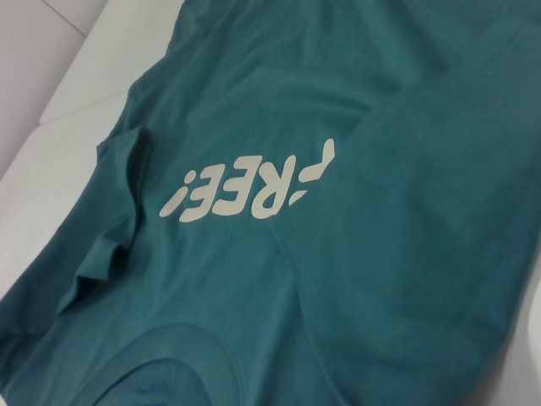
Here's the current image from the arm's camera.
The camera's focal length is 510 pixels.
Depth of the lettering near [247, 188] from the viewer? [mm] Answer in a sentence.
The z-distance from the camera to the lettering near [247, 188] is 380 millimetres.

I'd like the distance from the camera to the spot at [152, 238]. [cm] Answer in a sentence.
Along the camera's viewing axis, the spot at [152, 238] is 42.6 centimetres out.

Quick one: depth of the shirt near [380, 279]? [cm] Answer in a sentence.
Seen from the camera, the shirt near [380, 279] lies at a depth of 25.4 centimetres.

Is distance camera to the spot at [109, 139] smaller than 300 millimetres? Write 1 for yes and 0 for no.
0

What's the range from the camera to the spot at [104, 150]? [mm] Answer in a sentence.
Looking through the camera, the spot at [104, 150] is about 534 millimetres away.

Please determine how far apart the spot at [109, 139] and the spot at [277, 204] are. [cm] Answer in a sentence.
The vector from the spot at [109, 139] to the spot at [277, 204] has a length of 27.9 centimetres.

